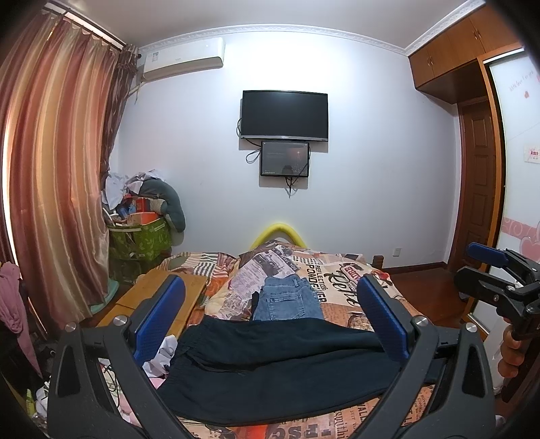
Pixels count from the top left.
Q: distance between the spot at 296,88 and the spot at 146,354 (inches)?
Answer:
Roughly 74.8 in in a straight line.
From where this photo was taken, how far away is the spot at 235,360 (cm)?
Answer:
40.7 cm, roughly.
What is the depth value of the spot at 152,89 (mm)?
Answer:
1514 mm or so.
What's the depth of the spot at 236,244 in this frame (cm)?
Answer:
Roughly 184.2 cm from the viewpoint.
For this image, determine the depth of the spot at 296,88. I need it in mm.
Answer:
Depth: 1536 mm.
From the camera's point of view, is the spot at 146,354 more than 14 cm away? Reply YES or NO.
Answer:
NO
